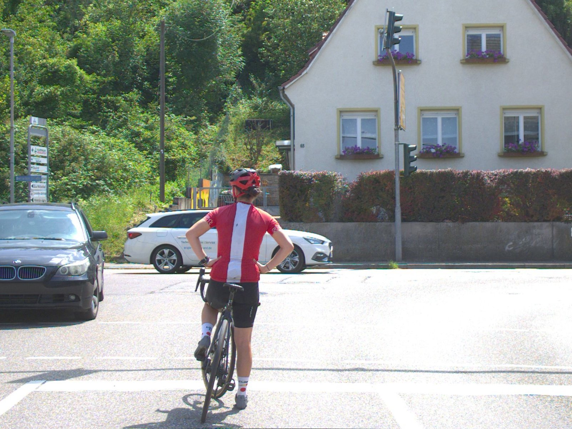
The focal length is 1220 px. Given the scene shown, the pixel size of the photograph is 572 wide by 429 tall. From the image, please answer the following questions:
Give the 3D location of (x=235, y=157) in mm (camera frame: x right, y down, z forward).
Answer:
(-2257, -2515, 54424)

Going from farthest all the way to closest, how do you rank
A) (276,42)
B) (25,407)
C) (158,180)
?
(276,42)
(158,180)
(25,407)

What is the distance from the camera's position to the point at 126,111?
58028mm

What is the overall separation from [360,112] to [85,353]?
28.0 metres

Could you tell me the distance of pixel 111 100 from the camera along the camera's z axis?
5701 cm

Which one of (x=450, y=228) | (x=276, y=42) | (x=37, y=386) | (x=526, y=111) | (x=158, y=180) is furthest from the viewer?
(x=276, y=42)

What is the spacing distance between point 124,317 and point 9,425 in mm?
7534

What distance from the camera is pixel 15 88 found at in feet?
133

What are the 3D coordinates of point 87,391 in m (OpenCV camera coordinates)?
(-1.55, 1.38, 9.55)

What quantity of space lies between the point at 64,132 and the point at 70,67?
9.27 m

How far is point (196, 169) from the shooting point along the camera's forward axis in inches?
2097

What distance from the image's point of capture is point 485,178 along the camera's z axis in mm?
33286

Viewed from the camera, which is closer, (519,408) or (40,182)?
(519,408)

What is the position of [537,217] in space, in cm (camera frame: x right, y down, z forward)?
(681, 9, 3324)

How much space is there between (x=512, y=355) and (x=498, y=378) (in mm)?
1475

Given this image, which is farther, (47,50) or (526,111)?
(47,50)

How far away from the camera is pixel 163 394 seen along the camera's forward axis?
30.7 ft

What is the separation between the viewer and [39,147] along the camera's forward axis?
38533 millimetres

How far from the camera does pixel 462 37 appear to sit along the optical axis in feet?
127

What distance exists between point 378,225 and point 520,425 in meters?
25.5

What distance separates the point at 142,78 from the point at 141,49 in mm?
1621

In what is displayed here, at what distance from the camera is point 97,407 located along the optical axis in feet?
29.0

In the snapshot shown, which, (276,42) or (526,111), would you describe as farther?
(276,42)
